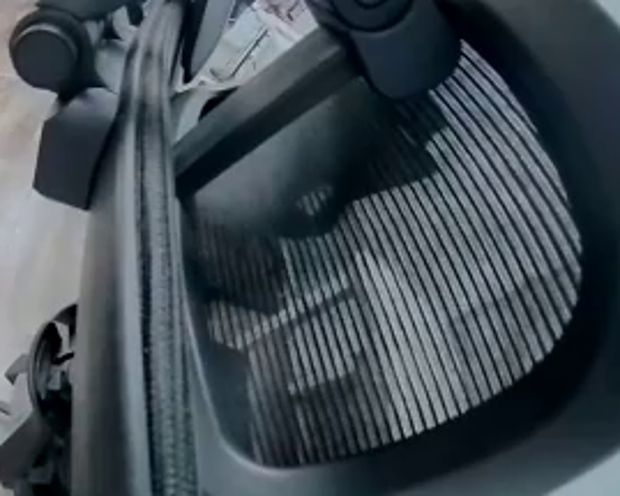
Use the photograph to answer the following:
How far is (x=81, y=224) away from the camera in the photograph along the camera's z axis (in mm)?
1227

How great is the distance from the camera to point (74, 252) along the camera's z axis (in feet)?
3.718

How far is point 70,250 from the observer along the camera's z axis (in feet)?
3.683

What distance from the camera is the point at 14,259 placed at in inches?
36.60

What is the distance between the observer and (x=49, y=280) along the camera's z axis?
3.249 feet

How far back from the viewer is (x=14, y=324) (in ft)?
2.651

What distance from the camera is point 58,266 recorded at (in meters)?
1.048

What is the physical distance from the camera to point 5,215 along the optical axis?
0.993 meters

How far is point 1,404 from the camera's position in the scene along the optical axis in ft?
2.071
